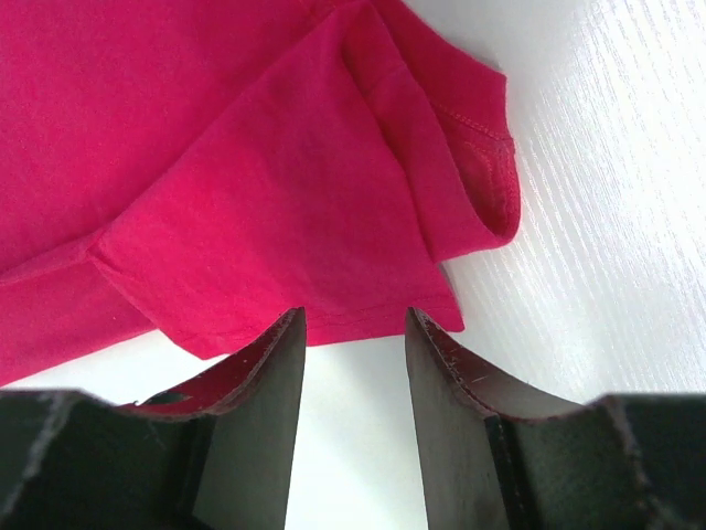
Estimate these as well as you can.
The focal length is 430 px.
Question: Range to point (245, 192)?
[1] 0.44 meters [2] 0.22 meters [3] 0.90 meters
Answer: [2]

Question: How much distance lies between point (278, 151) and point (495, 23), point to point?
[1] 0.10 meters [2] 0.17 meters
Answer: [1]

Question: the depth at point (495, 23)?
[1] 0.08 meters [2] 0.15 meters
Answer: [2]

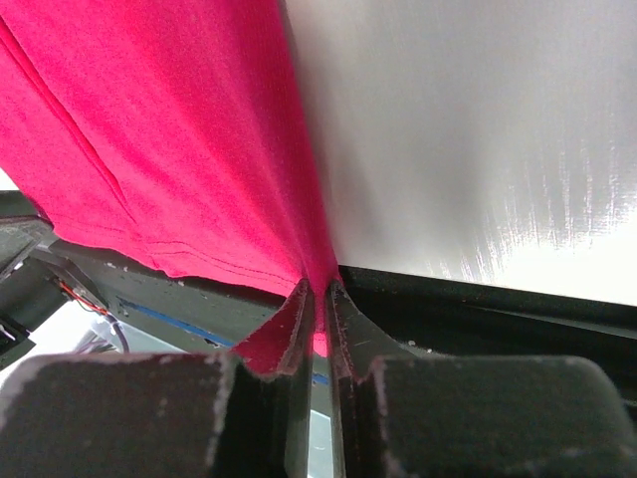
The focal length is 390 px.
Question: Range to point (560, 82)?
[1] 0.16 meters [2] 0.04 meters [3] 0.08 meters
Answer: [3]

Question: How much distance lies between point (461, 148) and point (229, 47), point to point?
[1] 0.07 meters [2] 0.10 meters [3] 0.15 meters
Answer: [1]

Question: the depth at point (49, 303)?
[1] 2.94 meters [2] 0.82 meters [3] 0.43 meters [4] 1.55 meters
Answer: [3]

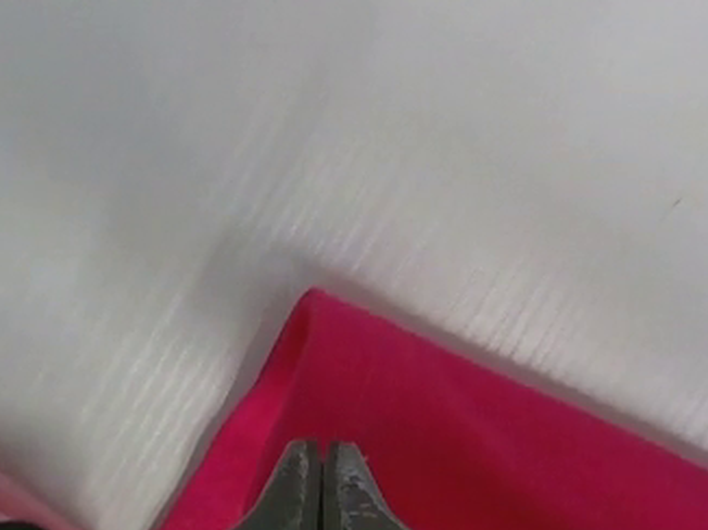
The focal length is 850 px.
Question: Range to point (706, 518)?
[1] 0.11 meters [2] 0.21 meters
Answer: [2]

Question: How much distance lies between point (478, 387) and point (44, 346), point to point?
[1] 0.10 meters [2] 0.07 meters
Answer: [1]

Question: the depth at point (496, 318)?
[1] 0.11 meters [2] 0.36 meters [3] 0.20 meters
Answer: [3]

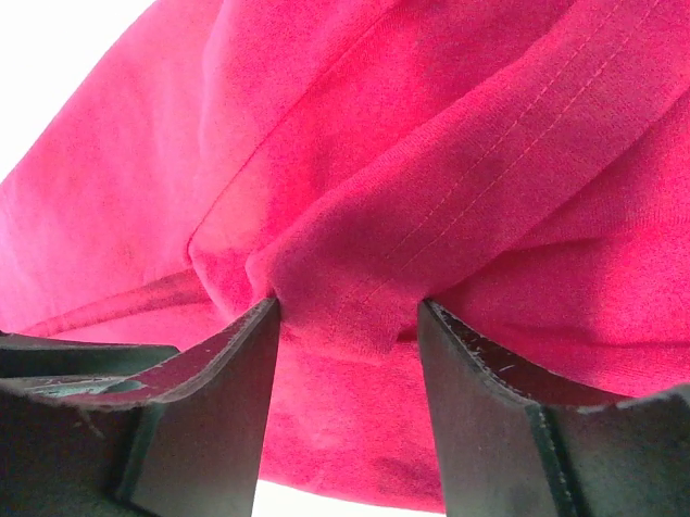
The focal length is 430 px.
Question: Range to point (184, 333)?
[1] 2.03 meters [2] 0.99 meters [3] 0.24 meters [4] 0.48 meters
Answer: [3]

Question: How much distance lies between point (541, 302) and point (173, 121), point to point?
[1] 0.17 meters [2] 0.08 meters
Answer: [1]

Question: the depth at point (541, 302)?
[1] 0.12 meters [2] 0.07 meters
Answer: [1]

